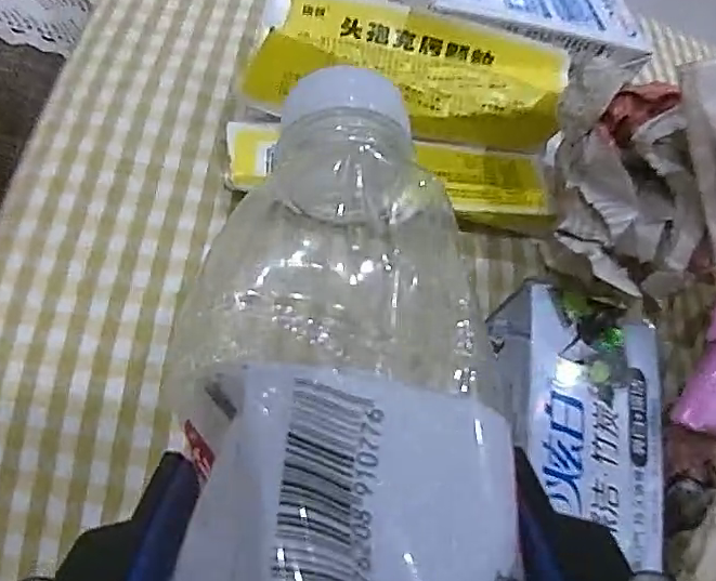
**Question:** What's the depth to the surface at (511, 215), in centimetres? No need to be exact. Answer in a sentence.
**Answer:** The estimated depth of the surface at (511, 215) from the camera is 23 cm.

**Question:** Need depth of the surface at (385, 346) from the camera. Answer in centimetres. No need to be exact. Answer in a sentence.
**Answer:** The surface at (385, 346) has a depth from the camera of 11 cm.

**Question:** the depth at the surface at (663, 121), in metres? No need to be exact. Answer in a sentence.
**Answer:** The depth of the surface at (663, 121) is 0.17 m.

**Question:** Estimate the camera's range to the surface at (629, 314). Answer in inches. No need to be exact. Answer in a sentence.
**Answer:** Measured from the camera, the surface at (629, 314) is 8 in away.

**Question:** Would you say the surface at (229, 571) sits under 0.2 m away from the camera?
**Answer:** yes

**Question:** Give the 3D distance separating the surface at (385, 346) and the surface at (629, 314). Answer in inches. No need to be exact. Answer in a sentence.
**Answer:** From the surface at (385, 346) to the surface at (629, 314) it is 5 in.

